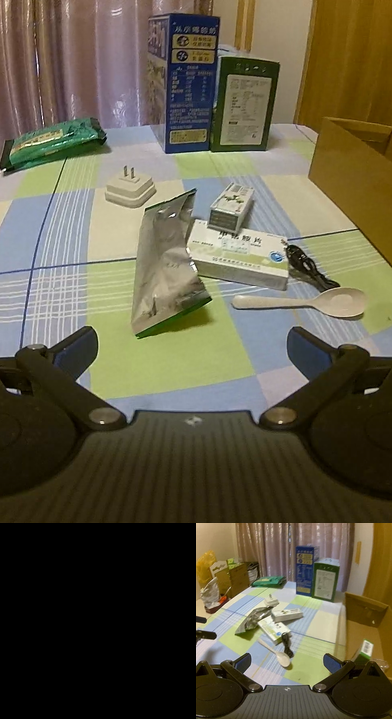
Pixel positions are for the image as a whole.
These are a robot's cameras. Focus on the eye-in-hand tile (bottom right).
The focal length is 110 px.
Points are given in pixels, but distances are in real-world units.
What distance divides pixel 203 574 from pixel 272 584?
1263 mm

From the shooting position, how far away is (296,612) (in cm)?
45.5

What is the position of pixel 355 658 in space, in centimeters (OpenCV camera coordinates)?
(13.8, 7.9, 21.3)

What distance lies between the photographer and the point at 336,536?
40.60 inches

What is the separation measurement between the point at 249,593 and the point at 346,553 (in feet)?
4.054

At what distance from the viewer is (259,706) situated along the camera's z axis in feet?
0.130

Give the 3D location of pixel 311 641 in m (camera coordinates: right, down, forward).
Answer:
(0.061, 0.070, 0.382)

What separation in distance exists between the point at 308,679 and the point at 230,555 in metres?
2.206

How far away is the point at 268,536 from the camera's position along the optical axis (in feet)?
4.240

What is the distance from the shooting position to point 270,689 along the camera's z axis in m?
0.053

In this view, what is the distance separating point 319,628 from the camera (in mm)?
433

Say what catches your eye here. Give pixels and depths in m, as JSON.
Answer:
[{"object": "cardboard box", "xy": [367, 616], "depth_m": 0.416}]

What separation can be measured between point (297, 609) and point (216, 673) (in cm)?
42.8

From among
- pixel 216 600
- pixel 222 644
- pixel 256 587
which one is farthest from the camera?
pixel 216 600

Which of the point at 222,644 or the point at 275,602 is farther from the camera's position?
the point at 275,602

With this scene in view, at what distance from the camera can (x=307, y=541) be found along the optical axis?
48.16 inches

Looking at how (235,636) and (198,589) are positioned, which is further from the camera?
(198,589)

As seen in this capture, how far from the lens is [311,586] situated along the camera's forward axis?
58.0 centimetres
